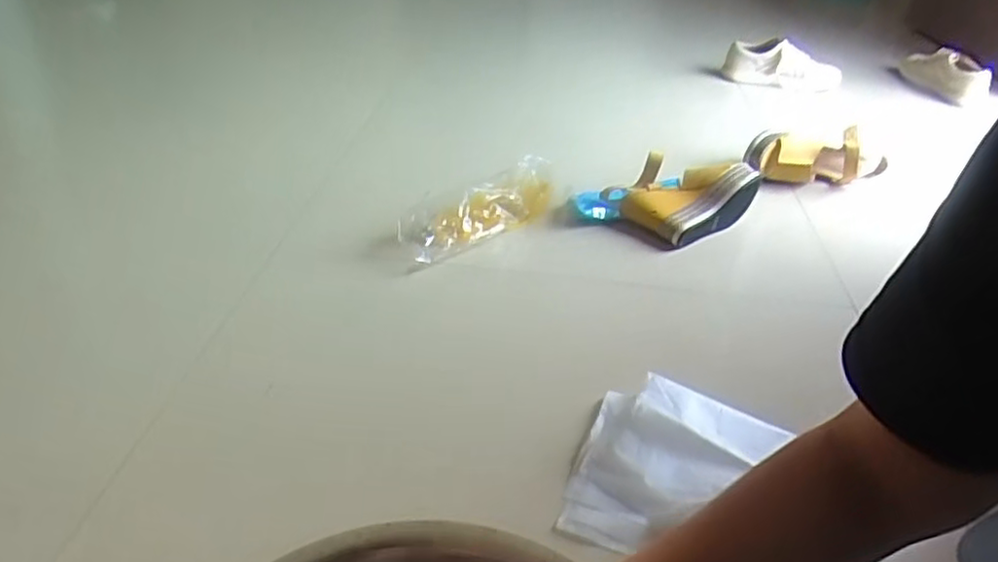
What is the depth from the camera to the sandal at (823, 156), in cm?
121.0
